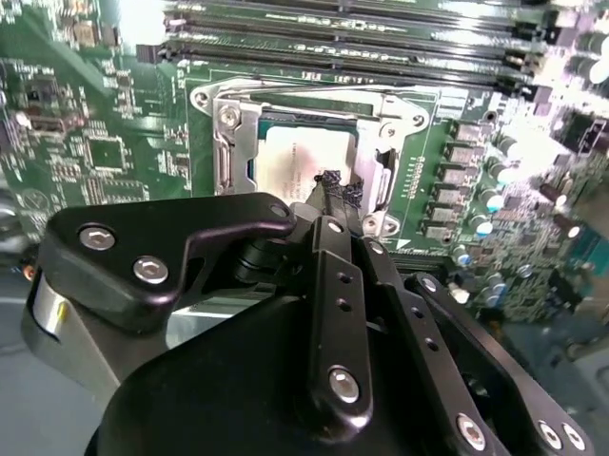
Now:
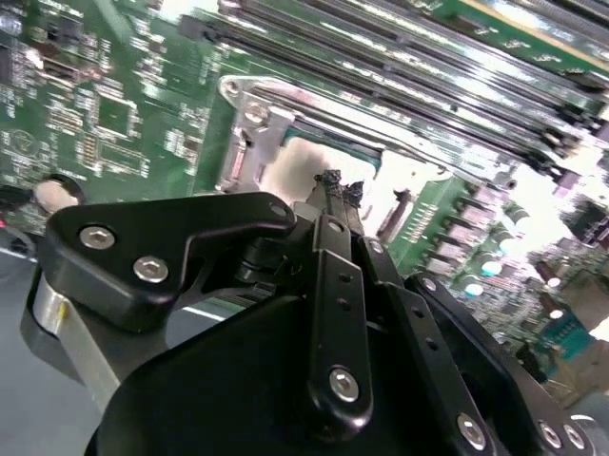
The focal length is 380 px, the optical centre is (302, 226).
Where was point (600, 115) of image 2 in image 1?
[555, 23]
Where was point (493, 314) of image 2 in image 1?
[512, 249]
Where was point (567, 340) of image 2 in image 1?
[593, 255]
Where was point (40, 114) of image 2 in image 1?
[43, 170]
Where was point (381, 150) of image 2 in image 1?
[354, 118]
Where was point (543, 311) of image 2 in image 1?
[561, 232]
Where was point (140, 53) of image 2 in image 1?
[112, 91]
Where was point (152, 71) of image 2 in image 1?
[127, 104]
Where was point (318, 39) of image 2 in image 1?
[266, 31]
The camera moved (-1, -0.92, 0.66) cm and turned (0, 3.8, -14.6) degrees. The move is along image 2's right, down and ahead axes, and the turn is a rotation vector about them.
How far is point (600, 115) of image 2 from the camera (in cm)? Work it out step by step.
Same point in image 1: (555, 23)
Lens distortion: small
Without the rotation = (555, 23) rotated by (0, -3.8, 14.6) degrees = (561, 96)
Shift in x = 561 - 600 = -39 px
Pixels from centre = 561 - 302 = 259 px
Depth = (focal length * move right - pixels from centre * move ahead) / shift = (380 * (-1) - 259 * 0.66) / (-39) = (-380 - 170.94) / (-39) = -550.94 / (-39) = 14.1 cm
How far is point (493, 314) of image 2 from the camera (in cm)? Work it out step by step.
Same point in image 1: (512, 249)
Lens distortion: small
Without the rotation = (512, 249) rotated by (0, -3.8, 14.6) degrees = (468, 296)
Shift in x = 468 - 493 = -25 px
Pixels from centre = 468 - 302 = 166 px
Depth = (focal length * move right - pixels from centre * move ahead) / shift = (380 * (-1) - 166 * 0.66) / (-25) = (-380 - 109.56) / (-25) = -489.56 / (-25) = 19.6 cm
